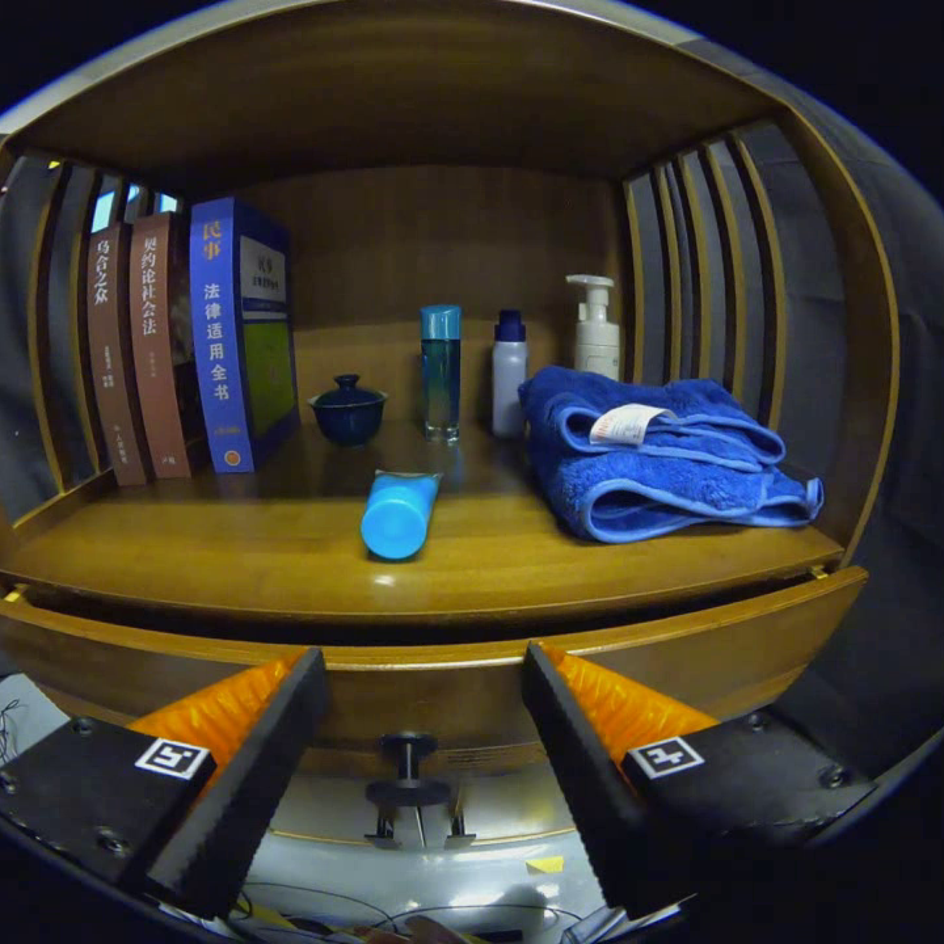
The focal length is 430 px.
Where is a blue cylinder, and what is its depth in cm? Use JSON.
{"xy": [401, 493], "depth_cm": 21.2}
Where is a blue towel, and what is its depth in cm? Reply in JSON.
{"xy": [629, 496], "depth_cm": 21.1}
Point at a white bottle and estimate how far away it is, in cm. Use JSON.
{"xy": [594, 332], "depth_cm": 36.8}
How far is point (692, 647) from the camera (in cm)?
12.6
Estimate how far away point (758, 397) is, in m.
0.250
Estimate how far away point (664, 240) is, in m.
0.318
